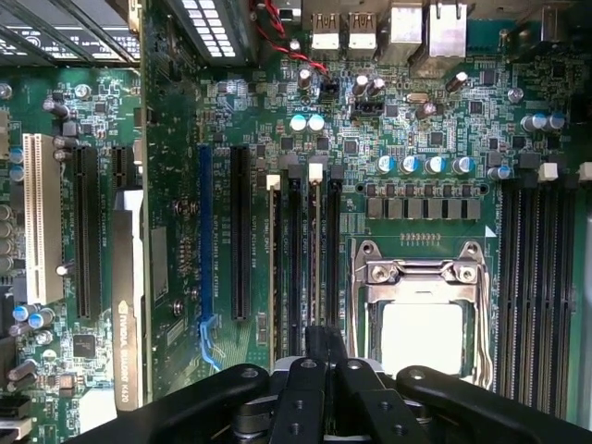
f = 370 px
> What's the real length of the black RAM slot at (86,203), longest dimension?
8.8 cm
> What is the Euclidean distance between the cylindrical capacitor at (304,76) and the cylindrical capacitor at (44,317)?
18.4 cm
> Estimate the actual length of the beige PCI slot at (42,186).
8.4 cm
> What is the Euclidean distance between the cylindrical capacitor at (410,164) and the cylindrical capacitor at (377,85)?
4.2 cm
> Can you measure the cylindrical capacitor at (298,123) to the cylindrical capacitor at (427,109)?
6.5 cm
